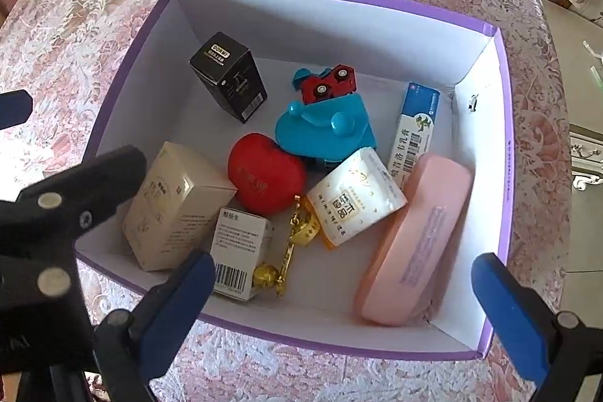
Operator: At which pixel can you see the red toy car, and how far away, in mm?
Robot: (330, 83), 272 mm
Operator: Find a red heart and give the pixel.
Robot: (267, 173)
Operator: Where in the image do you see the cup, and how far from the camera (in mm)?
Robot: No cup in this image.
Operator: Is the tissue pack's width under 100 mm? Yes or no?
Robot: Yes.
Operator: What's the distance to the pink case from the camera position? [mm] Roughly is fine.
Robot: Approximately 226 mm.
